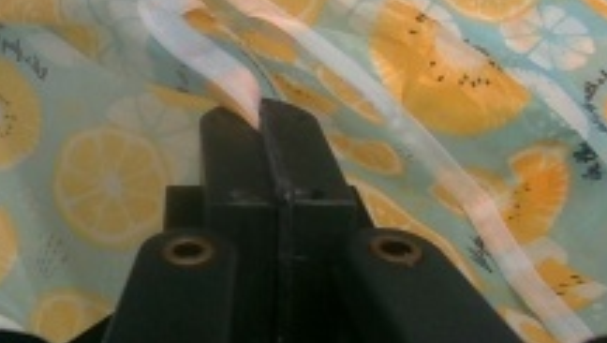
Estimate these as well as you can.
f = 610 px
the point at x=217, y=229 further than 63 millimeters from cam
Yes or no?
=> yes
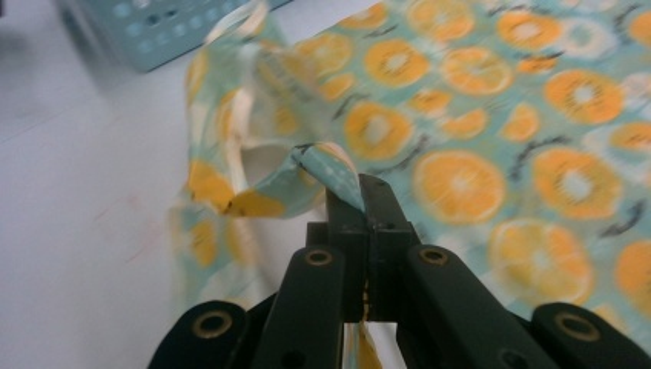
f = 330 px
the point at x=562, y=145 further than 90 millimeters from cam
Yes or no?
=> yes
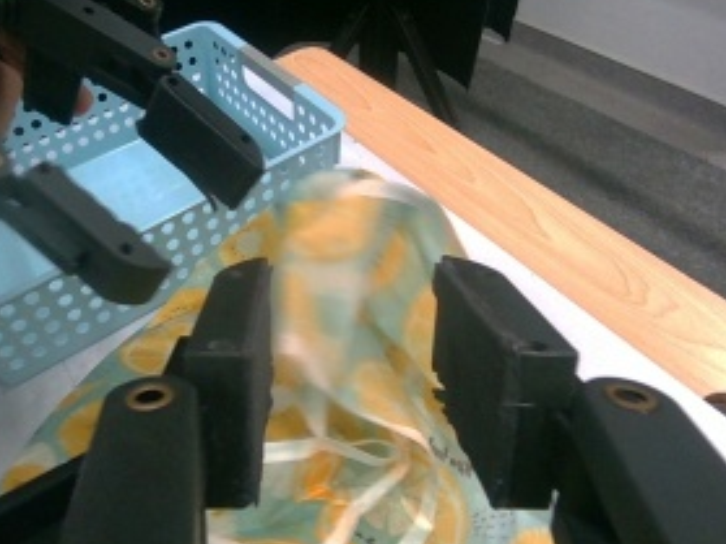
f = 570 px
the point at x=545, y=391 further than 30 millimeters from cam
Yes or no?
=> yes
